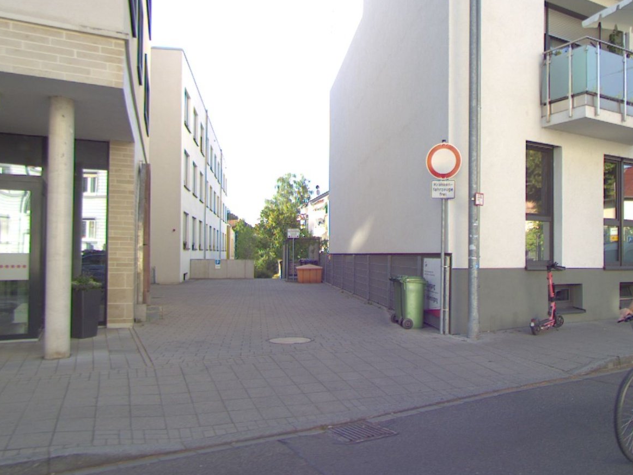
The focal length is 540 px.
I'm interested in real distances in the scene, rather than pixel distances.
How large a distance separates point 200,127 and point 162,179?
1158 cm

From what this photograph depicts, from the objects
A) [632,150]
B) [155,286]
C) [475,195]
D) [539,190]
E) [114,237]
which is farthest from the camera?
[155,286]

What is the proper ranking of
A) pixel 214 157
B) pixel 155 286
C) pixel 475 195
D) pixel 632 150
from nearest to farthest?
pixel 475 195
pixel 632 150
pixel 155 286
pixel 214 157

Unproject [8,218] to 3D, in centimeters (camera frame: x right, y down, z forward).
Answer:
(-466, -28, 835)

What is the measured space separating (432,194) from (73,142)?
6.03 meters

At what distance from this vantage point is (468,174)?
883cm

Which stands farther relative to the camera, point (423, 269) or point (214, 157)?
point (214, 157)

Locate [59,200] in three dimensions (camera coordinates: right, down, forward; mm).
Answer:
(-3330, -454, 7112)

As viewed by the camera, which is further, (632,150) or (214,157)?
(214,157)

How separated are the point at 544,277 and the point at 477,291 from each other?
1650 mm

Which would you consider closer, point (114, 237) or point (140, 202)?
point (114, 237)

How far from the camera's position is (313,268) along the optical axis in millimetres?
28758

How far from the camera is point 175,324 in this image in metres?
12.4

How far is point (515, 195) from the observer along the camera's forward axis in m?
9.97

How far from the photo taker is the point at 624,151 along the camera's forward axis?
1173 cm

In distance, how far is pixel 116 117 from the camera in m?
7.27

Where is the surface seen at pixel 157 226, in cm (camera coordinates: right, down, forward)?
(-753, -50, 2578)

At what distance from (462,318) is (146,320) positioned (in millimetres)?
7935

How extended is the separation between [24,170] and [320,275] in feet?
55.6

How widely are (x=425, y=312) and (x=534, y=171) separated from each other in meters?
3.61

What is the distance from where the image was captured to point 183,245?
1141 inches

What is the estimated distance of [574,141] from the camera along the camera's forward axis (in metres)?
10.9

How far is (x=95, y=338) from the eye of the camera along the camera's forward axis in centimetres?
982
